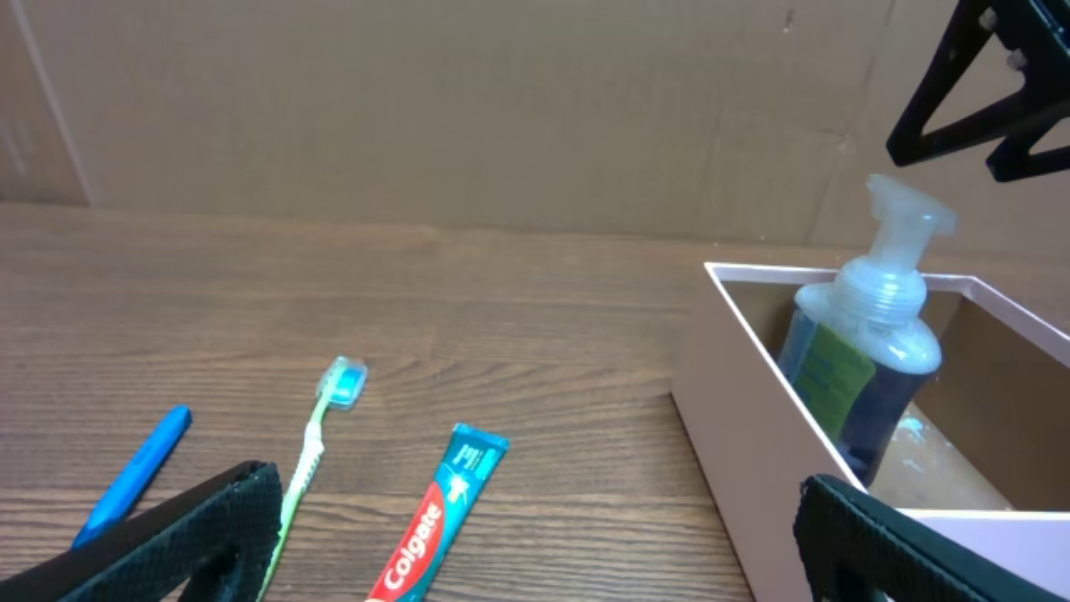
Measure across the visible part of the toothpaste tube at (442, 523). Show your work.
Physical size ≈ 2.2 cm
Edge pixels: (418, 510), (458, 531)
Size in pixels = √((458 - 418)² + (531 - 510)²) = 45 px
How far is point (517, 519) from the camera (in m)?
0.287
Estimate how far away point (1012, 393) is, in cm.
31.7
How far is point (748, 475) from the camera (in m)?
0.264
